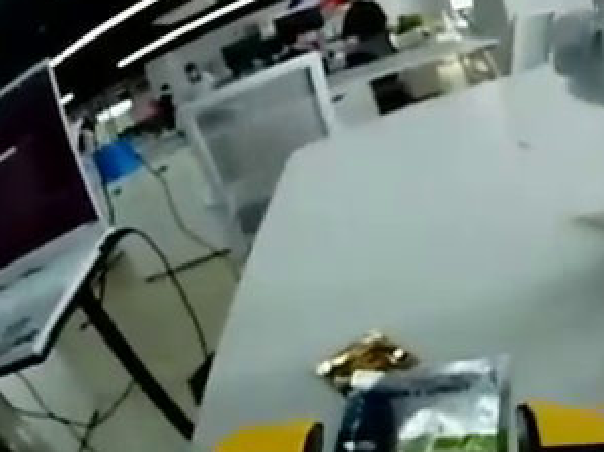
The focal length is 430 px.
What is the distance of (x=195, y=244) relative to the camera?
288.1cm

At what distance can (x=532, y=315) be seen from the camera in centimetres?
28.6

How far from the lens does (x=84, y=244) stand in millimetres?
515

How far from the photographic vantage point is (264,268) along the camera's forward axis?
22.49 inches

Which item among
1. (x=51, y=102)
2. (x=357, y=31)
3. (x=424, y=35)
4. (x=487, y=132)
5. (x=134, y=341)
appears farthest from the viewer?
(x=424, y=35)

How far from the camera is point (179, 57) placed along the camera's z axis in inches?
198.43

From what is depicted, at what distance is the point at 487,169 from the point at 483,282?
266mm

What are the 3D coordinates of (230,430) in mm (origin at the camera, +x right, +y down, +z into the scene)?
(-67, 165, 324)

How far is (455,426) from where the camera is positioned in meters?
0.23

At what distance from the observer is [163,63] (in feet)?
16.39

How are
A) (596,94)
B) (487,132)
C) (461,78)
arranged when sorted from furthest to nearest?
(461,78), (487,132), (596,94)

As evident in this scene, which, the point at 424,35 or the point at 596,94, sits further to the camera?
the point at 424,35

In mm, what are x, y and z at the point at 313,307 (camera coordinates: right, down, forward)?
(10, 83, 438)

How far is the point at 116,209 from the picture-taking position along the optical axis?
9.098 ft

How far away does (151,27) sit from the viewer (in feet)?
15.89

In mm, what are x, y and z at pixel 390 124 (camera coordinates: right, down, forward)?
(214, -253, 1037)

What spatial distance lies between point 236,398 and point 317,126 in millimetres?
1048

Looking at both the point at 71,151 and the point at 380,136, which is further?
the point at 380,136

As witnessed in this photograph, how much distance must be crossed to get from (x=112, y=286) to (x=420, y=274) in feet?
11.26

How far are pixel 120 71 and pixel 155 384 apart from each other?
208.05 inches

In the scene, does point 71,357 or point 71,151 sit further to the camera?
point 71,357

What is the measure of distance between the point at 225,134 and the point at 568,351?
114.0 cm

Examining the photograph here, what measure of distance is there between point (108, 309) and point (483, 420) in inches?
125.36
